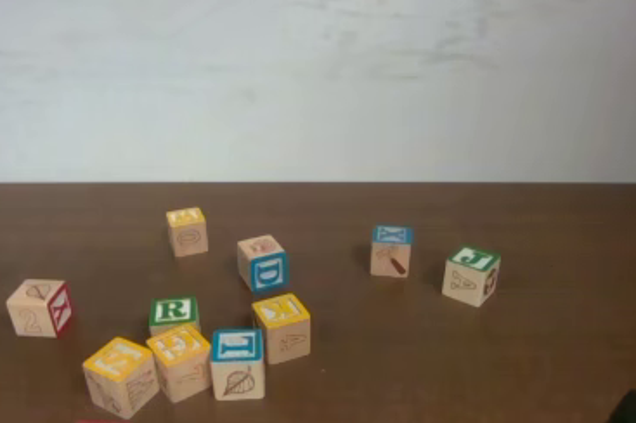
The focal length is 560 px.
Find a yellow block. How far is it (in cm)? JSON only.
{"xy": [281, 311], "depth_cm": 36.6}
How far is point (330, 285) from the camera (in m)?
0.45
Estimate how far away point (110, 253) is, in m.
0.51
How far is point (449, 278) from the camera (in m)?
0.42
